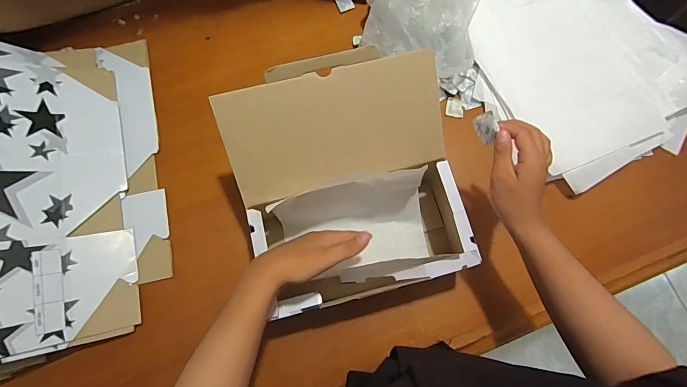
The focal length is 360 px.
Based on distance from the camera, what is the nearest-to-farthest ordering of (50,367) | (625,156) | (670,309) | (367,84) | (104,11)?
(367,84), (50,367), (625,156), (104,11), (670,309)

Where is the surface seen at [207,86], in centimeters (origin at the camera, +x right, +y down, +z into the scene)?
(-23.6, -18.4, 62.3)

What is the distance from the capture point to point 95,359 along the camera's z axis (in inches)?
20.04

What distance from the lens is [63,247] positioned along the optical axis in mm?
514

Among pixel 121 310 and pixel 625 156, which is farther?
pixel 625 156

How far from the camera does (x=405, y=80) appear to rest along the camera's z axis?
1.480ft

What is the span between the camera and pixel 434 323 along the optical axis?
0.537 meters

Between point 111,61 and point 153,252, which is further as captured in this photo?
point 111,61

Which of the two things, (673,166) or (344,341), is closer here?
(344,341)

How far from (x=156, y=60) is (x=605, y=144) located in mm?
760

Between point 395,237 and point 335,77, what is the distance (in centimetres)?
26.1

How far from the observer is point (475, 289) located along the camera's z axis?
1.960ft

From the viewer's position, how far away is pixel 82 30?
25.27 inches

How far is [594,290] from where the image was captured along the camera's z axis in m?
0.376

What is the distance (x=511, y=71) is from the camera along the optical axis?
24.05 inches

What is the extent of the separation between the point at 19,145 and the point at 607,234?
0.896 metres

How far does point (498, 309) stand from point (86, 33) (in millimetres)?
846

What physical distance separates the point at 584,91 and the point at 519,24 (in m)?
0.160

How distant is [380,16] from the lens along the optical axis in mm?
550

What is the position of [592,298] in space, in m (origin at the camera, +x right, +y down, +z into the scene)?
(0.256, 0.108, 0.371)

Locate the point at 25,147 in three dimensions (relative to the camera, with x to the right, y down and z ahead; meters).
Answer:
(-0.457, -0.066, 0.519)

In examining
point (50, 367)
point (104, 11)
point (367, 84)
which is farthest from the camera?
point (104, 11)

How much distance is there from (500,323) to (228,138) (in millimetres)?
493
